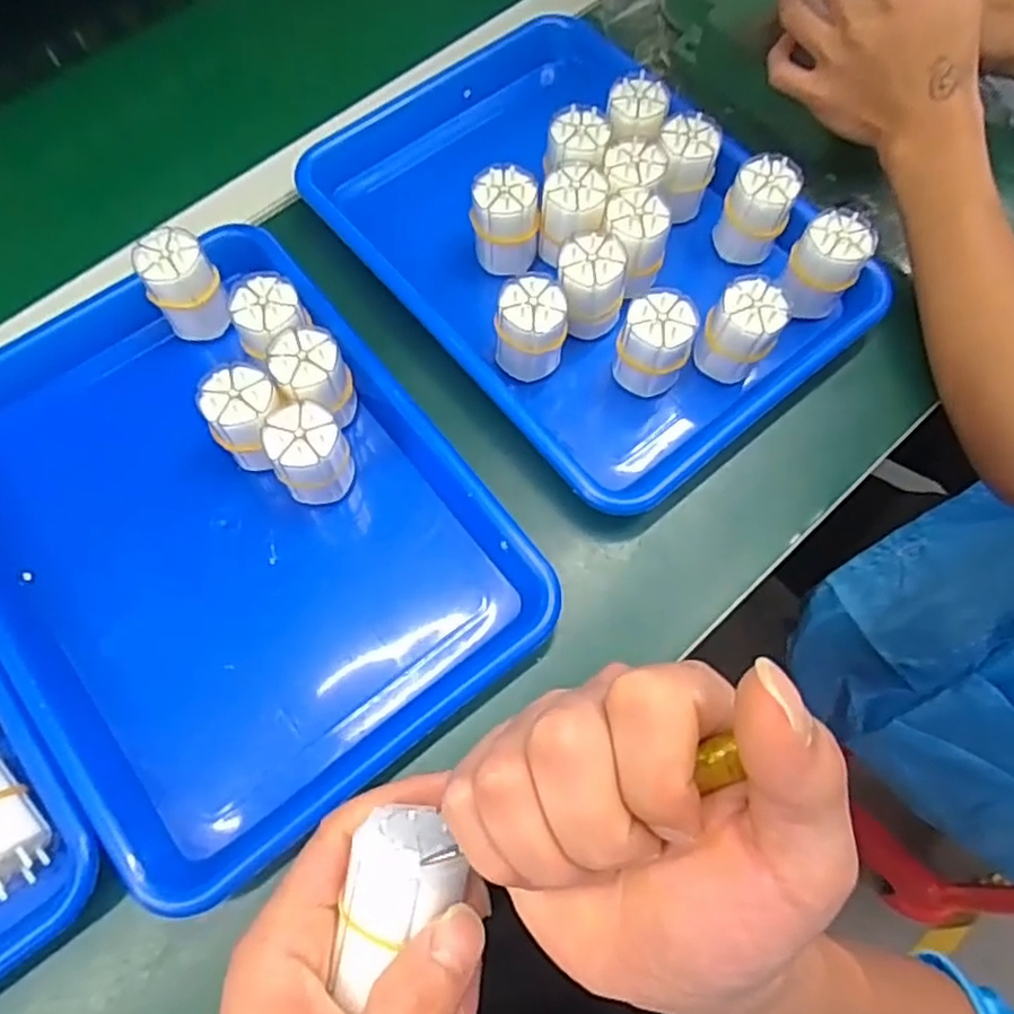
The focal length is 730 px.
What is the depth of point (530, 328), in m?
0.404
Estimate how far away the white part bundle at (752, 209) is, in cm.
45.9
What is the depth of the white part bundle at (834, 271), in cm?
44.3
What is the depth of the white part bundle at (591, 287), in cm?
43.4
